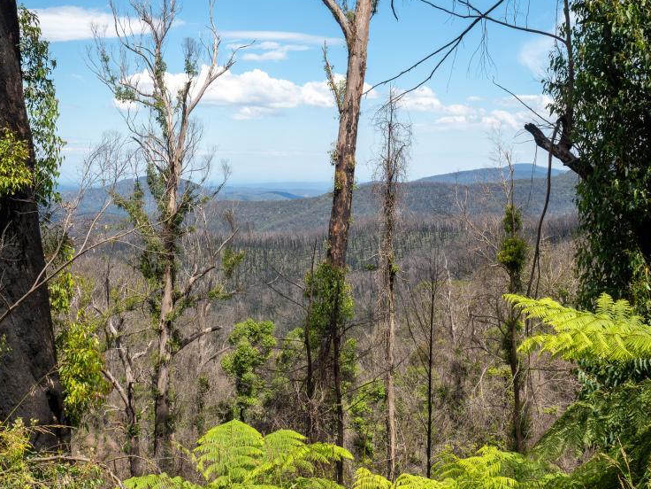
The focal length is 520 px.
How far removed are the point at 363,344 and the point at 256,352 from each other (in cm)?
986

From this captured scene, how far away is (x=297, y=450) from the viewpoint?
4.47 metres

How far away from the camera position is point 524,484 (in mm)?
3361

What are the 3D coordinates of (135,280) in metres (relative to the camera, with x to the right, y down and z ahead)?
(-7.58, 1.44, 20.52)

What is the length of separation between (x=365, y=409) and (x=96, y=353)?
14247 mm

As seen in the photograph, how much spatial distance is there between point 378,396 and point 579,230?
36.5ft

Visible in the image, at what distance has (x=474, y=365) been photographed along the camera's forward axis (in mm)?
22207

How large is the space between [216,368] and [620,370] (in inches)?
1087

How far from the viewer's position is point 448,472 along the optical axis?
4046 mm

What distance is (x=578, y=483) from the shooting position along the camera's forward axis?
10.5 ft

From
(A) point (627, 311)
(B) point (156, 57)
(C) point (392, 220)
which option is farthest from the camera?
(B) point (156, 57)

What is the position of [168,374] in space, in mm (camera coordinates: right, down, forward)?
(-5027, 4154, 16330)

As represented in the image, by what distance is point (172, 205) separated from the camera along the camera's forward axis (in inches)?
638

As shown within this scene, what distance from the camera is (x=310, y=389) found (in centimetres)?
931

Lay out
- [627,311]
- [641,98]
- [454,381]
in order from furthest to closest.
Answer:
[454,381] > [641,98] > [627,311]

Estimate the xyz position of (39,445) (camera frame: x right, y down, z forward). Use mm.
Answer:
(-4141, 2900, 7317)

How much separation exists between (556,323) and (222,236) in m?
16.9

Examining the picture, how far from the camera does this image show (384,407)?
1302 cm

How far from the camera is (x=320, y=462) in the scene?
22.5ft

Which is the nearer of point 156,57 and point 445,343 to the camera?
point 156,57

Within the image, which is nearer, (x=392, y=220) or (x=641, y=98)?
(x=641, y=98)

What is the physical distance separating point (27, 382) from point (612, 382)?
824cm

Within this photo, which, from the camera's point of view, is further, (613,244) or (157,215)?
(157,215)
